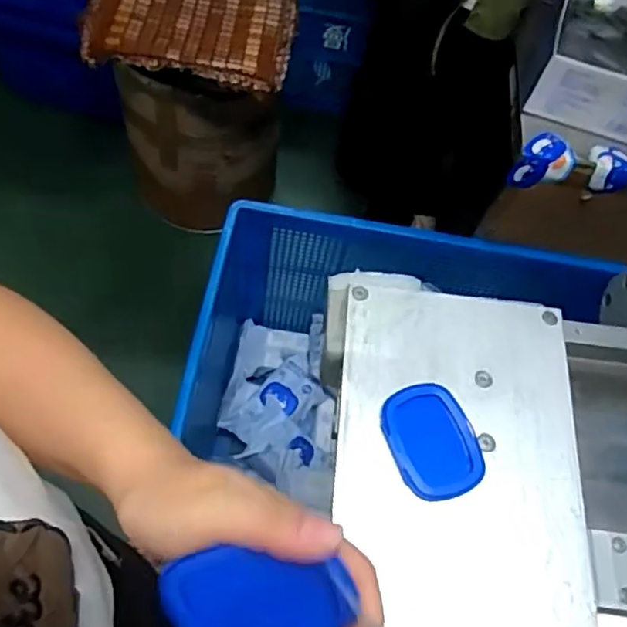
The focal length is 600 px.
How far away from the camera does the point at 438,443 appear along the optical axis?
1.459ft

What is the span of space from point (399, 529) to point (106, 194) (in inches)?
65.53

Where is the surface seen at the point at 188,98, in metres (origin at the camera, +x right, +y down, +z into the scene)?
(-0.249, -0.427, 1.158)

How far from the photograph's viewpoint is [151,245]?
1.74 meters

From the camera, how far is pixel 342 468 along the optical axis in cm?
44.8

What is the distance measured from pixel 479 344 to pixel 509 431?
7.1 cm

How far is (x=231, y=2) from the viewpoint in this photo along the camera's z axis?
1202 mm

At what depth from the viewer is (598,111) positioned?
0.90 meters

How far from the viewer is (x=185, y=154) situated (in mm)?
1341

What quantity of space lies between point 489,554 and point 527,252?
31.16 inches

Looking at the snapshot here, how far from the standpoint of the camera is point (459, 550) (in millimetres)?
430

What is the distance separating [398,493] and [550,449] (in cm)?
11.8

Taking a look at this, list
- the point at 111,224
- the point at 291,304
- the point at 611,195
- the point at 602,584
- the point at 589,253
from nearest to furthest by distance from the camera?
the point at 602,584, the point at 611,195, the point at 589,253, the point at 291,304, the point at 111,224

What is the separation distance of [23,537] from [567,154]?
906 mm

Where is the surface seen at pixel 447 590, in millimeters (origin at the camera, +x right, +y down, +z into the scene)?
(90, 187, 421)

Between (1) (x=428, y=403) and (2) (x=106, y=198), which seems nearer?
(1) (x=428, y=403)

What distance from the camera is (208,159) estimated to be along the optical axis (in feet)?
4.42

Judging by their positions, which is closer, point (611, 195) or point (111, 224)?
point (611, 195)

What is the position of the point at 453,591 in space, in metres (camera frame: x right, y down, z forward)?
(0.094, 0.187, 0.420)

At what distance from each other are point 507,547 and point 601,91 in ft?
2.36

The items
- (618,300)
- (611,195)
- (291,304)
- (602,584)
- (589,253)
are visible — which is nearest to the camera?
(602,584)

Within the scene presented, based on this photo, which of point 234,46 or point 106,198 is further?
point 106,198

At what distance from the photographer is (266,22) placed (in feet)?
3.94
